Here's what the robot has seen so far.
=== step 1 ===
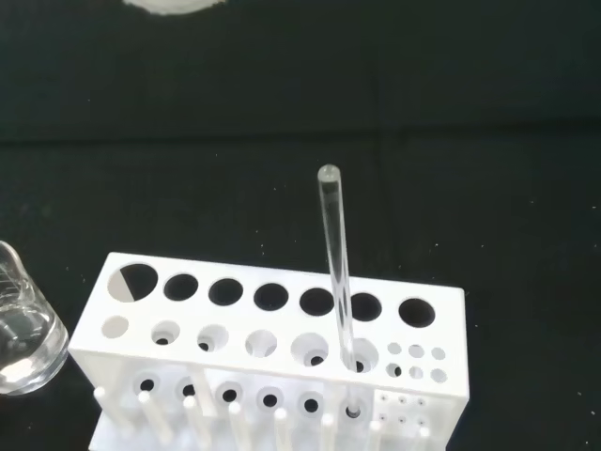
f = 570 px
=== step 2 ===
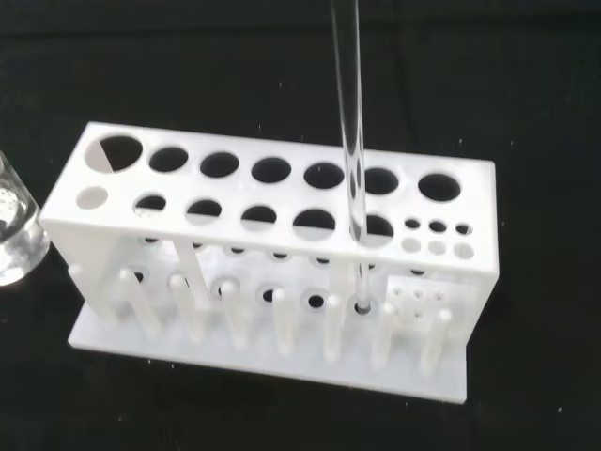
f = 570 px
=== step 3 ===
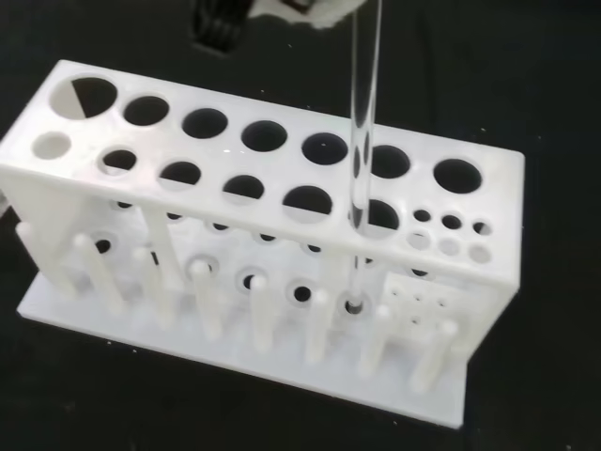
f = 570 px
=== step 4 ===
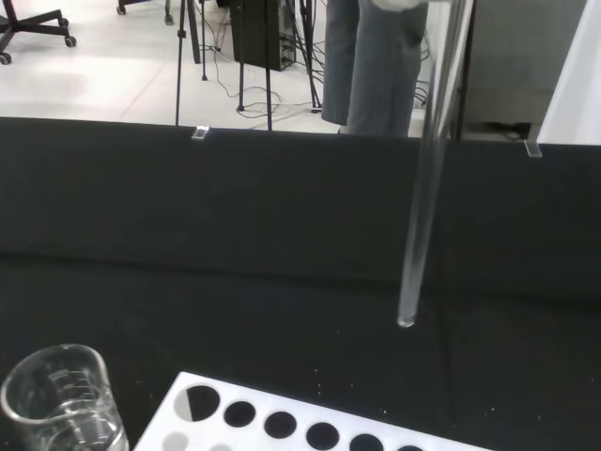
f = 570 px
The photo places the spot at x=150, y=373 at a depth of 52 cm.
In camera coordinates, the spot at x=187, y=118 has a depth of 244 cm.
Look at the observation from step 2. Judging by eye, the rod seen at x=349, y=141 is 21 cm from the camera.
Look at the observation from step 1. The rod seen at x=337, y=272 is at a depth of 24 cm.
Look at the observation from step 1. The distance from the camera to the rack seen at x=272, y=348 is 34 cm.
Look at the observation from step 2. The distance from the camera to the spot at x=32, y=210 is 37 cm.
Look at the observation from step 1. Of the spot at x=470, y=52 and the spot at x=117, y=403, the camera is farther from the spot at x=470, y=52.
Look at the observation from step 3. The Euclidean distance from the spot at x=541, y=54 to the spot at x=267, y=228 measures 31 cm.
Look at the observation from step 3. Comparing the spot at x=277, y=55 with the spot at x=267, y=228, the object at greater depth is the spot at x=277, y=55.
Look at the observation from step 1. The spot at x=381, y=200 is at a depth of 51 cm.
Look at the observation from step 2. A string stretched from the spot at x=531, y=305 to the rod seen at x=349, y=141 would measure 20 cm.
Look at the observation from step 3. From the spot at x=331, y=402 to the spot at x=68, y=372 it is 13 cm.
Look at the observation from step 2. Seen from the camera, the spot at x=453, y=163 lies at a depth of 30 cm.
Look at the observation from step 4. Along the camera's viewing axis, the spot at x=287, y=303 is 59 cm out.
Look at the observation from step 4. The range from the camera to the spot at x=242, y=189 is 76 cm.
